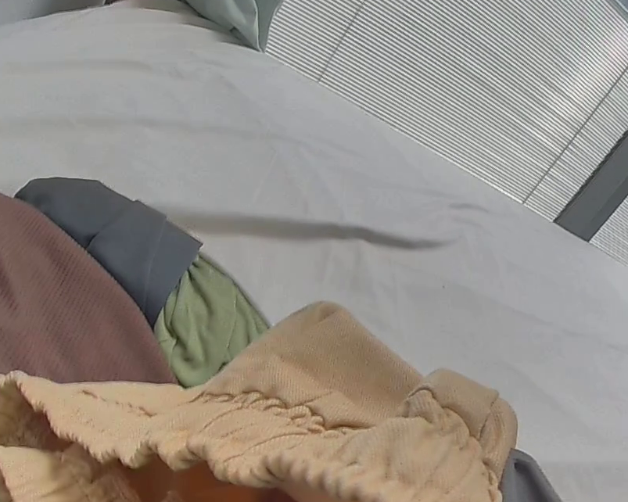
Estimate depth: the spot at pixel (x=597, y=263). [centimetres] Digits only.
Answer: 108.5
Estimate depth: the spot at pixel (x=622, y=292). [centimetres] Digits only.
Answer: 98.1
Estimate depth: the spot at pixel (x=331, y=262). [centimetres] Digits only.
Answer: 48.5
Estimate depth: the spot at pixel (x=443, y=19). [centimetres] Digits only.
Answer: 101.9
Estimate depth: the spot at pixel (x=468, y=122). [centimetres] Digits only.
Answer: 118.1
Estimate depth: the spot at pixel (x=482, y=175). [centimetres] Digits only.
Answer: 127.6
